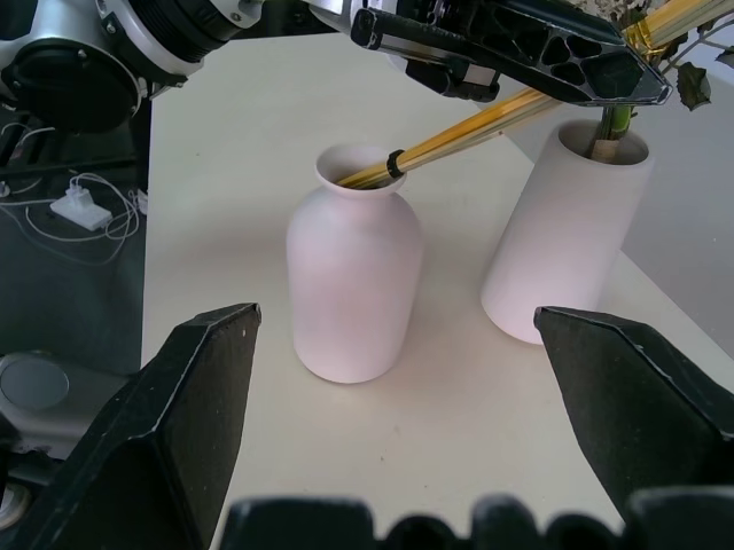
- The surface at (329, 328) is how far from the camera, in cm?
= 25.8
- Between the surface at (484, 324) and the surface at (49, 76), what's closest to the camera?
= surface at (49, 76)
- Give a pixel on the taller white vase, and its distance along the optical axis in cm.
= (561, 229), 26.5 cm
